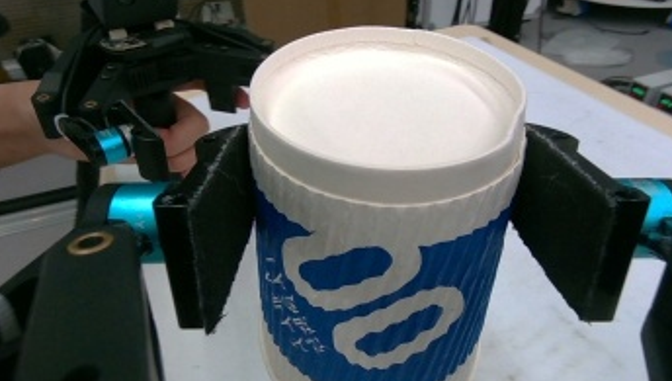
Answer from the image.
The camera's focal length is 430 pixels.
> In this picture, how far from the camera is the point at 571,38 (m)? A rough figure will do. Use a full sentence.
The range from the camera to the point at 571,38 is 2.2 m.
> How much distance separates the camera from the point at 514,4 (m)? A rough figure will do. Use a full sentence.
The distance from the camera to the point at 514,4 is 1.3 m.
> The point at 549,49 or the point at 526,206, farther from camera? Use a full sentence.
Out of the point at 549,49 and the point at 526,206, the one further from the camera is the point at 549,49.
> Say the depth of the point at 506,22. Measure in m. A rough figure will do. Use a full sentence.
The estimated depth of the point at 506,22 from the camera is 1.3 m.
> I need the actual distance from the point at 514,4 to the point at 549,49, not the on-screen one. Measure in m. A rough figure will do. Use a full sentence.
The point at 514,4 and the point at 549,49 sit about 1.0 m from each other.
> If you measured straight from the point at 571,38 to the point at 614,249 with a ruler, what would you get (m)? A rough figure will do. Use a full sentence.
As the crow flies, the point at 571,38 to the point at 614,249 is 2.6 m.
